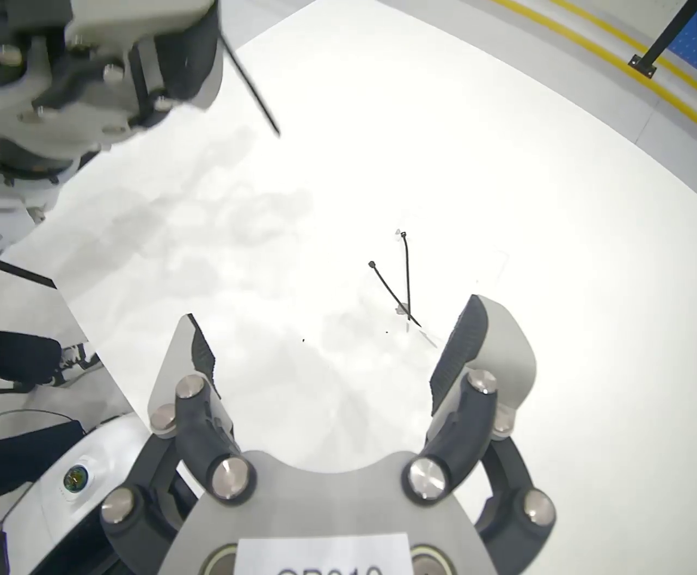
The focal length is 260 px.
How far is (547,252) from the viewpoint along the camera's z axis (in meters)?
0.258

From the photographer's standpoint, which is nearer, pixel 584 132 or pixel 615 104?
pixel 584 132

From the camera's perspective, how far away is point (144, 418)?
226mm

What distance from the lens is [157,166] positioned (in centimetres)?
31.0

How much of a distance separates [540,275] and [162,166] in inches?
17.00

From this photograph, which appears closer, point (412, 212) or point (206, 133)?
point (412, 212)

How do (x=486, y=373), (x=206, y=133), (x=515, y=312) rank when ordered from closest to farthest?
(x=486, y=373), (x=515, y=312), (x=206, y=133)

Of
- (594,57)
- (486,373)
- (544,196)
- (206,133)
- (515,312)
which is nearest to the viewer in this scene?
(486,373)

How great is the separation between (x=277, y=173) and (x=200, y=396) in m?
0.272

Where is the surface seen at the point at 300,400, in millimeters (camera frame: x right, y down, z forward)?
(-35, 103, 228)

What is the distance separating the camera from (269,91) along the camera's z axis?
1.099 ft

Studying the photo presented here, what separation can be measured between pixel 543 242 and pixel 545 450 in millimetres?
191

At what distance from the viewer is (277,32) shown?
1.211 ft

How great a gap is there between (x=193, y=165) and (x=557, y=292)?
0.414 meters

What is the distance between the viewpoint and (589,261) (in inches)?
9.96

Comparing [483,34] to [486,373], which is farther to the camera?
[483,34]

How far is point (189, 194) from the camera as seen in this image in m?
0.296

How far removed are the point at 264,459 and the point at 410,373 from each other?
19.2cm

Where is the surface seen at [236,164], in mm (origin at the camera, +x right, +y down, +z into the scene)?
(-122, -135, 305)

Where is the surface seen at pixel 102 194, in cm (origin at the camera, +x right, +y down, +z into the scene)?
(-28.3, -10.2, 30.2)

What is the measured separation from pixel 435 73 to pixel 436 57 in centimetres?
3.2

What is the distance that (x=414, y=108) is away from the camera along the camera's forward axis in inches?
12.45

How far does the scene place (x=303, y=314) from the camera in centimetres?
25.0
